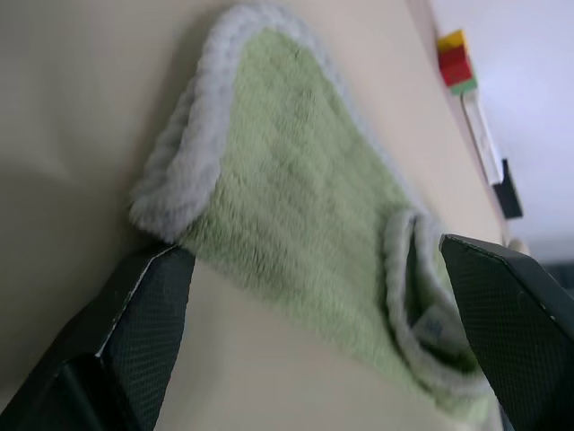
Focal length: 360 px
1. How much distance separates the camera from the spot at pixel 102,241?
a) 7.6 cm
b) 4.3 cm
a) 7.6 cm
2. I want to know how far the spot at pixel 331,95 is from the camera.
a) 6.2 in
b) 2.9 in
a) 6.2 in
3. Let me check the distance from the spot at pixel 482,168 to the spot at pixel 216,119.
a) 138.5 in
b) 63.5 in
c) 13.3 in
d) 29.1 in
d) 29.1 in
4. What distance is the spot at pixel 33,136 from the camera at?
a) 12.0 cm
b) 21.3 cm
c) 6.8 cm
c) 6.8 cm
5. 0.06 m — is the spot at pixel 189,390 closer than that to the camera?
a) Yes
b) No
b) No
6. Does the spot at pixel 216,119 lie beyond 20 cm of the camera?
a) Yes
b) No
b) No
